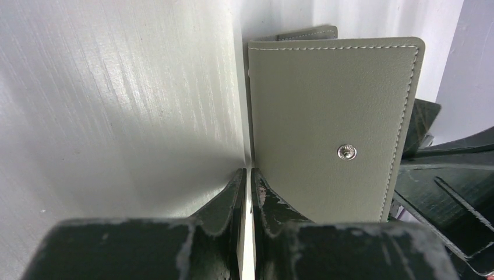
How far apart are the fingertips and the grey wallet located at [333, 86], in cm?

6.9 centimetres.

